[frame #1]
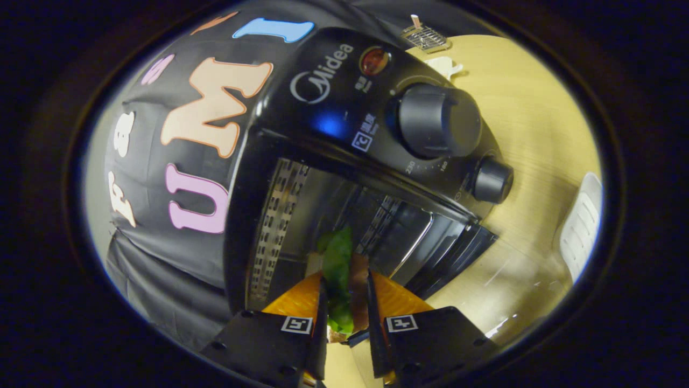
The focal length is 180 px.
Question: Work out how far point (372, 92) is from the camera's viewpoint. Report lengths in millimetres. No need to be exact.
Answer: 53mm

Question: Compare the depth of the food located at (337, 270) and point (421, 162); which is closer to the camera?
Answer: point (421, 162)

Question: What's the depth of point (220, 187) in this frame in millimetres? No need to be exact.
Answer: 502mm

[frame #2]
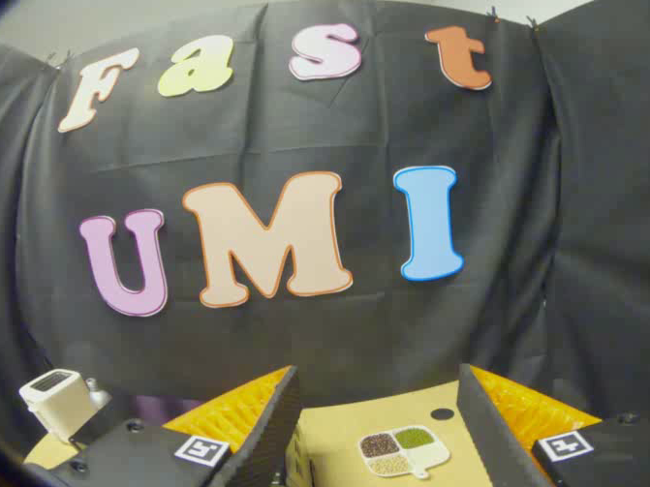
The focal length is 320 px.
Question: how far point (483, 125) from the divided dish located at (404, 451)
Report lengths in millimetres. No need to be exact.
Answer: 964mm

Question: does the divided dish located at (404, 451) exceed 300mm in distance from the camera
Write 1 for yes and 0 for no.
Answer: 1

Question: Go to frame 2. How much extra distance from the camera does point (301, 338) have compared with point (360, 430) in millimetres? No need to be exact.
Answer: 156mm

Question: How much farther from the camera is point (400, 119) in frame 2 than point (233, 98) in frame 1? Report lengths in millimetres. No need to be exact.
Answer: 379mm

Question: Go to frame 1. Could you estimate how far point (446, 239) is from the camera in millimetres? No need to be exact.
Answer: 129mm

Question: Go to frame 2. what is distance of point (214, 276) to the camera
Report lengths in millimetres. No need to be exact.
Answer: 732mm

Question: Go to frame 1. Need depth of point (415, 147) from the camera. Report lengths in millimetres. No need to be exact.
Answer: 64mm

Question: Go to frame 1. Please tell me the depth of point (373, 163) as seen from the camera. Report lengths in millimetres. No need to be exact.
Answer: 67mm

